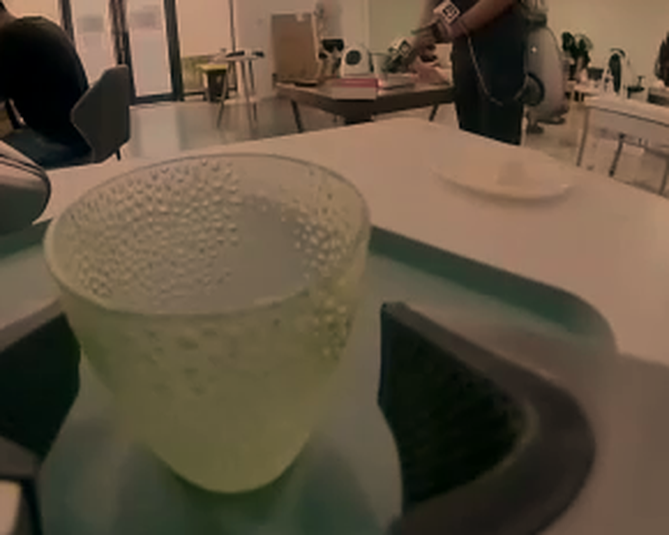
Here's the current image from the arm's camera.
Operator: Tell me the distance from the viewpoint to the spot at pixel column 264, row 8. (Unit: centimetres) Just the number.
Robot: 403.0
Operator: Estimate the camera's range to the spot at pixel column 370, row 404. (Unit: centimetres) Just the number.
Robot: 16.5
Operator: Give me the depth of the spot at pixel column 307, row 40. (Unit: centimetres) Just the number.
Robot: 447.2
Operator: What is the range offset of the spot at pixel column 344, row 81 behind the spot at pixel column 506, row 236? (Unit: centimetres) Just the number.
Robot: 90.8
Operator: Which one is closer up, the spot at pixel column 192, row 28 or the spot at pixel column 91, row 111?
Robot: spot at pixel column 91, row 111
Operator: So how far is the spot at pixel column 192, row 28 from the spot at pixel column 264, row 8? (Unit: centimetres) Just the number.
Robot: 114.5
